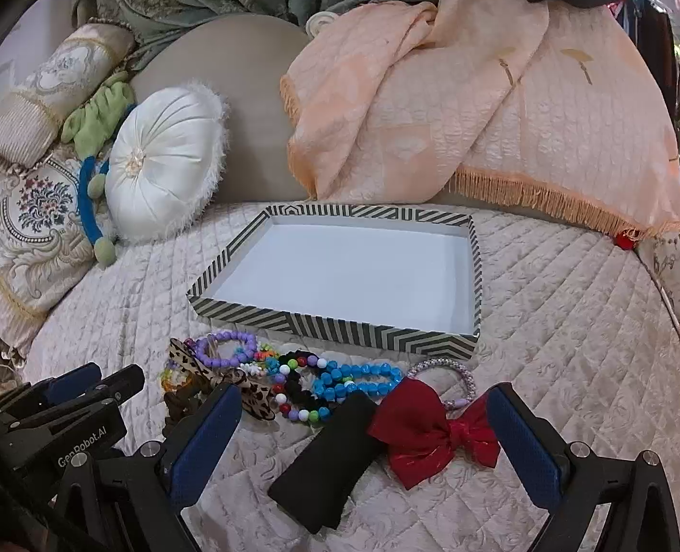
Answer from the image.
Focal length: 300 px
**depth of the spot at <284, 478>
I need it in inches. Just the number.**
6

**The cream quilted bedspread near <572, 327> — depth (inches)? Just the number.**
10

**Distance of the spot at <411, 416> from the lens (inches)? Just the number.**
7

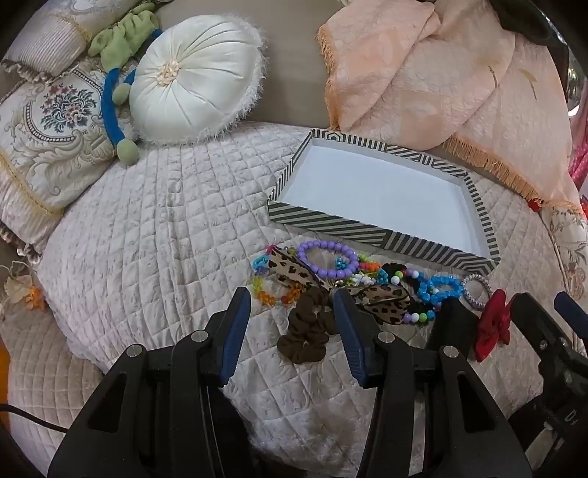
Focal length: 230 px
**depth of the round white cushion near <195, 77>
I need it in inches. Just the number.**
14

**The leopard bow near <382, 298> — depth (inches)? Just the number.**
7

**Distance of the spot at <151, 110> from the lens (inches)? Just the number.**
16

